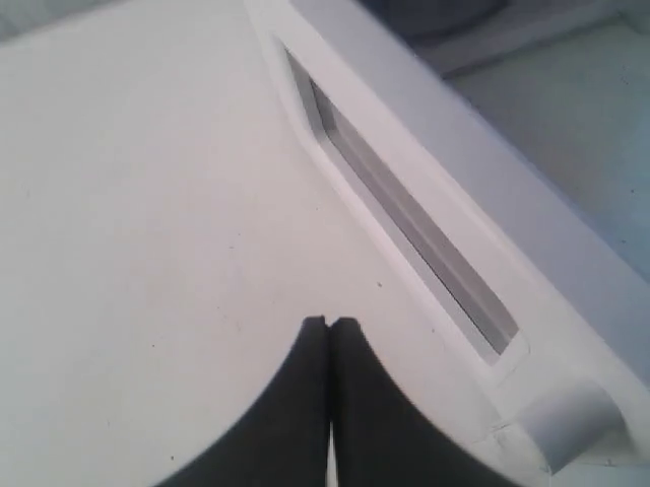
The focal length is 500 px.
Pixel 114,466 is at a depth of 0.40 meters.
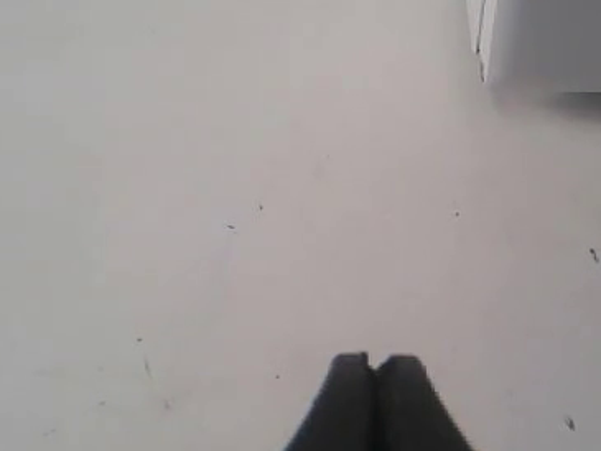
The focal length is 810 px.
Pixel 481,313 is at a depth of 0.29 meters.
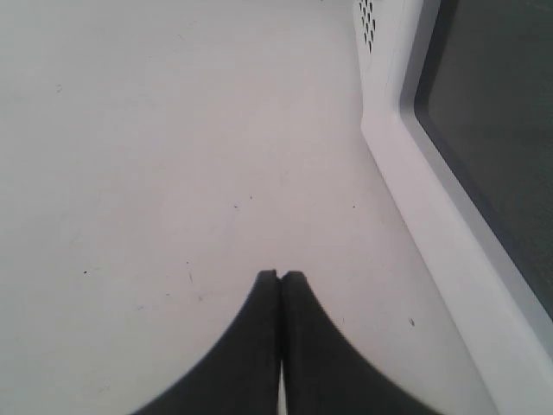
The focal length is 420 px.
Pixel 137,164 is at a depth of 0.35 meters.
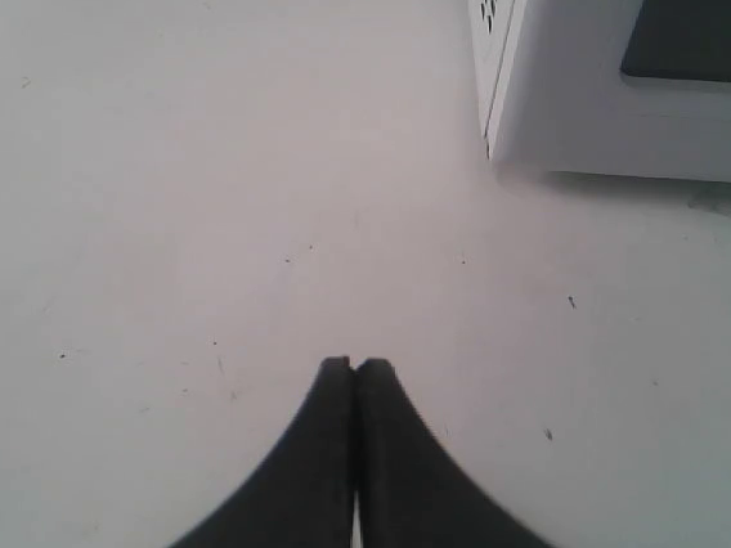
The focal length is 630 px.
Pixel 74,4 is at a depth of 0.52 meters.
